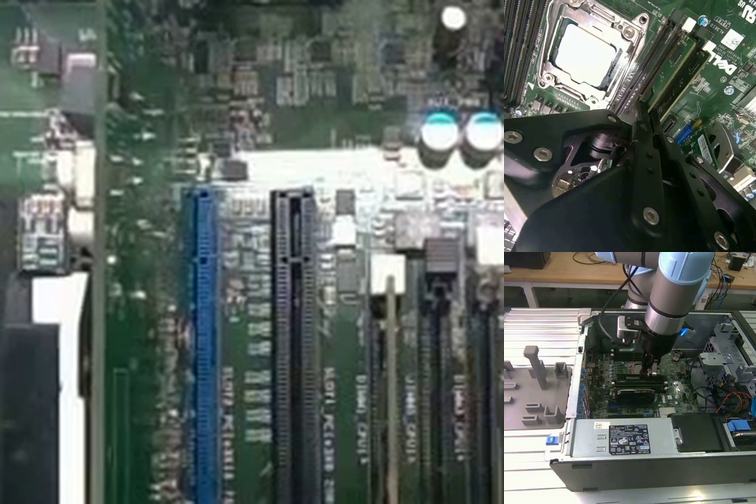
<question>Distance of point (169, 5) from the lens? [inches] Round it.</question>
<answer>7 inches</answer>
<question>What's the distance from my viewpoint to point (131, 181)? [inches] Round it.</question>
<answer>6 inches</answer>
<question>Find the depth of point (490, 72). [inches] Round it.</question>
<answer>8 inches</answer>
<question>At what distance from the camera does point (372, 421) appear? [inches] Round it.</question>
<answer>8 inches</answer>
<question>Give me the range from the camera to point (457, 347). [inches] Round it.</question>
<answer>8 inches</answer>
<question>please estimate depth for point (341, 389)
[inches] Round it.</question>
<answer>8 inches</answer>
